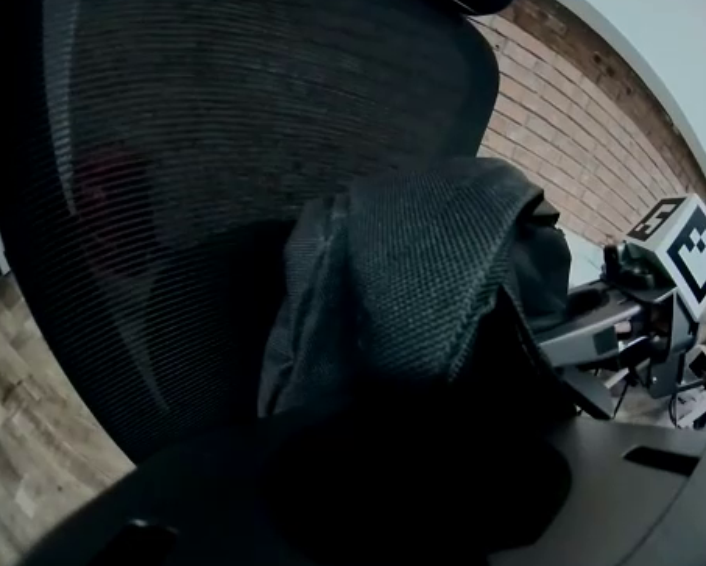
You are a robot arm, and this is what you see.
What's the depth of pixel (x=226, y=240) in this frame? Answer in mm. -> 176 mm
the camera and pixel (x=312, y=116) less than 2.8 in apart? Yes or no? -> no
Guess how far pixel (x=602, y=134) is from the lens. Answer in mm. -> 450 mm
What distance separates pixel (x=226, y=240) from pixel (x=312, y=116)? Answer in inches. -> 4.7 in
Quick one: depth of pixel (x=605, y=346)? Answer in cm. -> 10.5 cm
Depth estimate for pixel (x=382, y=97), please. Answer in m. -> 0.190 m
